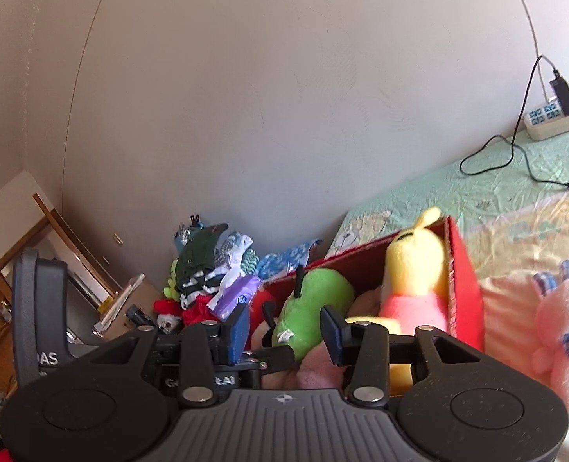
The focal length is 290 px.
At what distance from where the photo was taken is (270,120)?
0.76 m

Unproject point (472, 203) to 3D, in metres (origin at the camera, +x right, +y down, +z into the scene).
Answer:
(0.336, -0.050, 0.443)

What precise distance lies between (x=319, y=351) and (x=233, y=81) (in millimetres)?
730

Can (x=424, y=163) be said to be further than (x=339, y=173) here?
No

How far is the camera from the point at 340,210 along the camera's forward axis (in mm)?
847

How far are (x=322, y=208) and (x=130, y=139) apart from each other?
831mm

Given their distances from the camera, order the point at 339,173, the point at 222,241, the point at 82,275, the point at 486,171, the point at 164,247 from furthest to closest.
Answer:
the point at 82,275, the point at 164,247, the point at 222,241, the point at 339,173, the point at 486,171

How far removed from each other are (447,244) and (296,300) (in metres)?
0.17

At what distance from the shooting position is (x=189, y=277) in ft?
2.92

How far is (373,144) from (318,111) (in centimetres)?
16.1

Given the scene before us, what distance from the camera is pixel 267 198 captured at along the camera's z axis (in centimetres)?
94.2

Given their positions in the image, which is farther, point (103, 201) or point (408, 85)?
point (103, 201)

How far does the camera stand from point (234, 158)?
89.5cm

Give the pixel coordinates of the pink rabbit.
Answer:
(567,328)

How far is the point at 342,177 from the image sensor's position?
77.7 cm

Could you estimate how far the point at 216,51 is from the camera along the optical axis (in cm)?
68.0

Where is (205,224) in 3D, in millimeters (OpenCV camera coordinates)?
(-322, -27, 1159)

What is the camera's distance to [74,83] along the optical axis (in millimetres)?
966
